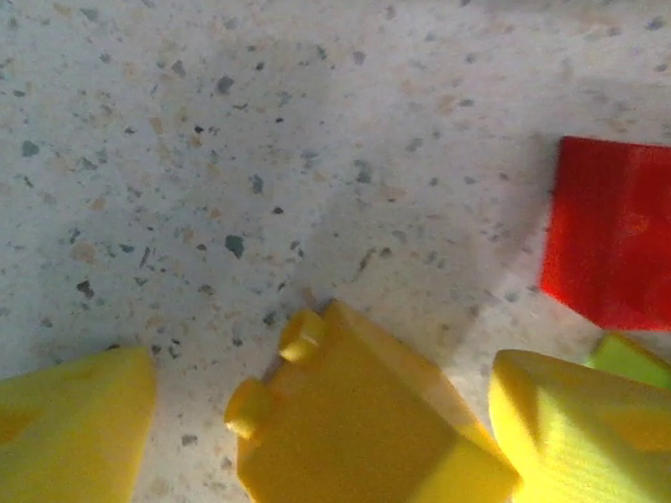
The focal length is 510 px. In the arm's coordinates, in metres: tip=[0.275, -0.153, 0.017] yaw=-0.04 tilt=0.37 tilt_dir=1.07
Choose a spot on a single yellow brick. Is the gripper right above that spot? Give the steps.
Single yellow brick: pixel (366, 439)
Spot straight below the gripper: (320, 375)
Offset right in the picture ≈ 0.005 m
Offset up in the picture ≈ -0.003 m
Picture right, in the arm's axes = (cos(yaw), sin(yaw)) = (cos(-0.04), sin(-0.04)) = (0.999, -0.040)
Picture up, in the arm's axes = (-sin(yaw), cos(yaw)) = (0.040, 0.999)
Move = offset right × picture right + offset up × picture up = 0.005 × (0.999, -0.040) + (-0.003) × (0.040, 0.999) = (0.005, -0.003) m
Goal = tip + move = (0.275, -0.153) + (0.005, -0.003) = (0.280, -0.156) m
Distance to move = √(0.005² + (-0.003)²) = 0.006 m
Lined up (within 0.02 m)? 0.006 < 0.02, so yes
